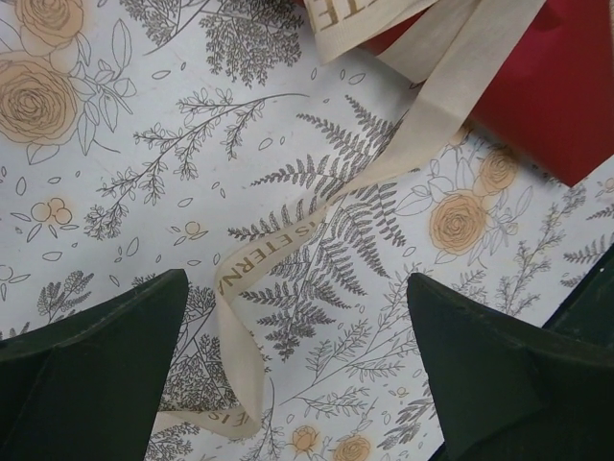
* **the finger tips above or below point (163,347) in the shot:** above
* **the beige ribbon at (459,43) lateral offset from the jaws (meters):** 0.07 to the right
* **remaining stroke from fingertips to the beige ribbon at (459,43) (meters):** 0.08
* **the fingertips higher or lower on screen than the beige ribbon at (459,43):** lower
